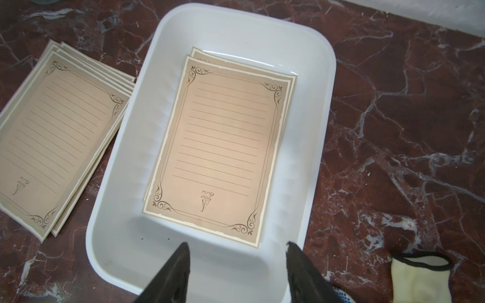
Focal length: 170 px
How far forward must the end effector still travel before its fingertips draw even with the ruled paper @ x=208, y=191? -> 0.153 m
Relative to my gripper, is the ruled paper @ x=208, y=191 on the left or the right? -> Left
